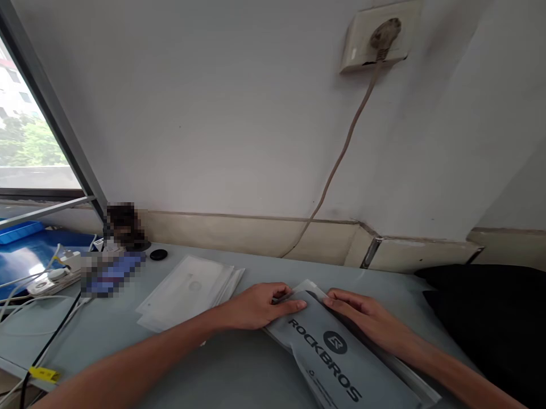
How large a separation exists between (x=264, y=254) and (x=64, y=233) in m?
0.926

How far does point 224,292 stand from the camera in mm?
374

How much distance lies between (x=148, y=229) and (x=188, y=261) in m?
0.290

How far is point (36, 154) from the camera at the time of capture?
12.594 ft

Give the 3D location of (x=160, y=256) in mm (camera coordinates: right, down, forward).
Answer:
(-319, 200, 456)

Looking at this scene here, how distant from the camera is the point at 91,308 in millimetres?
289

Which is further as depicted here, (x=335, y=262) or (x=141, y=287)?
(x=335, y=262)

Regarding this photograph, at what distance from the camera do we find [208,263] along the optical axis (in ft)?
1.485

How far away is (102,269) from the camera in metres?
0.331

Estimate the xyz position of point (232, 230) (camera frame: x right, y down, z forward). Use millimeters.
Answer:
(-130, 111, 569)

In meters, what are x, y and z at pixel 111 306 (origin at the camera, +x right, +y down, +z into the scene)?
(-0.330, 0.283, 0.300)

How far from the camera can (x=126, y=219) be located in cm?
46.2

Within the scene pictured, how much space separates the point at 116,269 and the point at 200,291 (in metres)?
0.226

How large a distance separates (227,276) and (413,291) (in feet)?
1.283

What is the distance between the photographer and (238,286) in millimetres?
403

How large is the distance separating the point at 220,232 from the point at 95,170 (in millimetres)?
476

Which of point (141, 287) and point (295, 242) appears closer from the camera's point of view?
point (141, 287)

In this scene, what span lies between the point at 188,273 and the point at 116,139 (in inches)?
21.05

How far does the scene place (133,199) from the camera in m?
0.498

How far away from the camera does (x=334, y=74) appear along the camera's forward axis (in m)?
0.382
